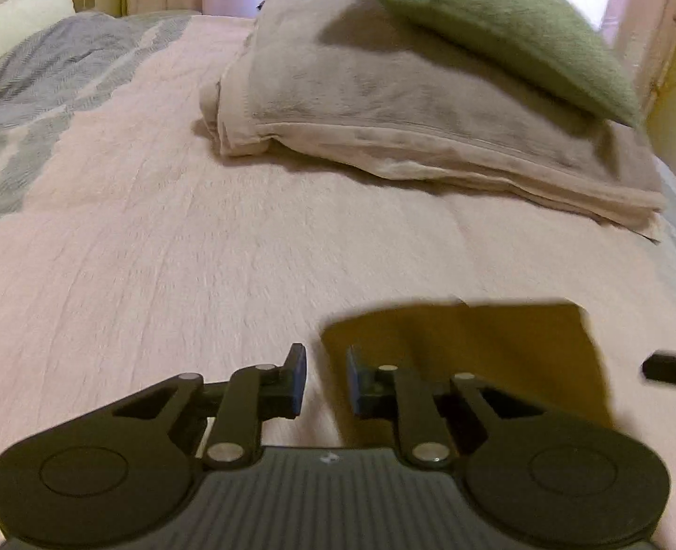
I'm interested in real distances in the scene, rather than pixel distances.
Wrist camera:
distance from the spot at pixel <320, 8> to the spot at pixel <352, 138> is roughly 7 inches
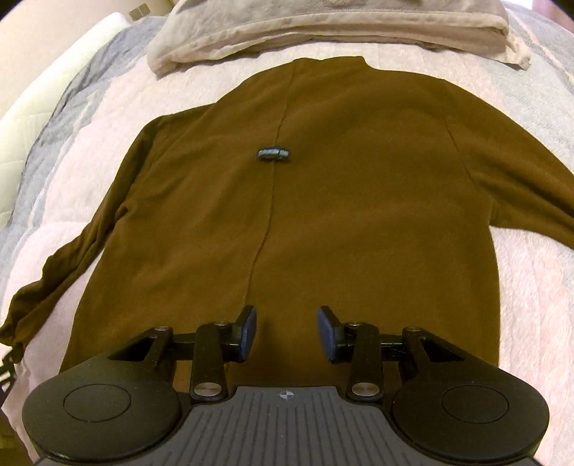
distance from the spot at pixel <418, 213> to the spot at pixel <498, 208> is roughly 3 inches
